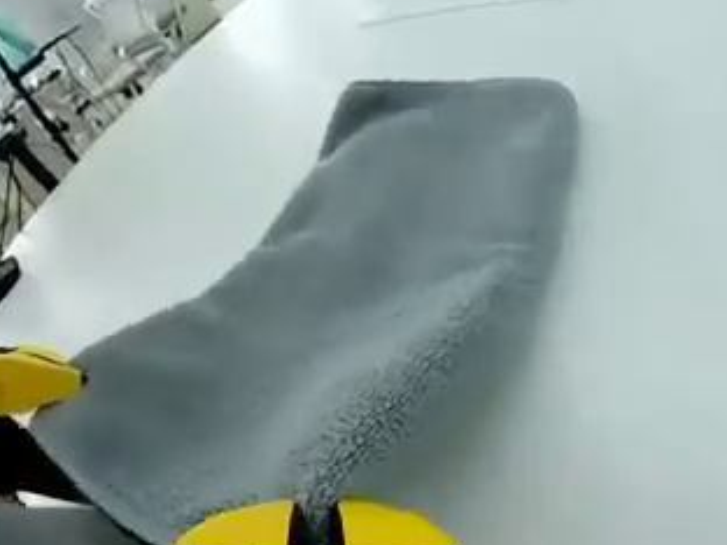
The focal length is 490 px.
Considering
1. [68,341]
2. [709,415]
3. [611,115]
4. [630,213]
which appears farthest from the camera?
[68,341]

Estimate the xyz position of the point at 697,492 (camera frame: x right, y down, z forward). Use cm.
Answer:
(13.9, 8.6, 15.0)

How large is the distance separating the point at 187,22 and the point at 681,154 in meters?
4.488

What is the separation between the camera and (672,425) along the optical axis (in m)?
0.173

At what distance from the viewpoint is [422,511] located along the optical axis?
19.3 centimetres

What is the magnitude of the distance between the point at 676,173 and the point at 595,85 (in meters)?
0.115

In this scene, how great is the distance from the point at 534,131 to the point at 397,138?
0.092 m

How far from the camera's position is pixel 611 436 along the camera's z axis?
0.597 ft

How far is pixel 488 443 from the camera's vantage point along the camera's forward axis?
0.663 feet

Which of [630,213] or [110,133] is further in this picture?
[110,133]

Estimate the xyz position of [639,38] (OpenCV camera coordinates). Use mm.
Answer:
(253, -206, 352)

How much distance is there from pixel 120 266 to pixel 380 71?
0.320 metres

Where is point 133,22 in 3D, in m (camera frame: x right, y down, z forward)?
(-1.639, -1.884, 3.000)

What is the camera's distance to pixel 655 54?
0.330 m

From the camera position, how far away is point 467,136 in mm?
308

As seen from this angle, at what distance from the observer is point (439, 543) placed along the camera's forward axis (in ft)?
0.286

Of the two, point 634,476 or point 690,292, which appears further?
point 690,292

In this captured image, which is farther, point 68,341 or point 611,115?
point 68,341

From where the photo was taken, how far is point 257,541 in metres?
0.084

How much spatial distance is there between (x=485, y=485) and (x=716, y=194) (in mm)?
210

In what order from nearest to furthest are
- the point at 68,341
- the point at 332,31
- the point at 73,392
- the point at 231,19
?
the point at 73,392
the point at 68,341
the point at 332,31
the point at 231,19

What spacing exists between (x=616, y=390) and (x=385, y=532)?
0.486 ft

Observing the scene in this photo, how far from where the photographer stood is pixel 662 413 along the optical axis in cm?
17.8
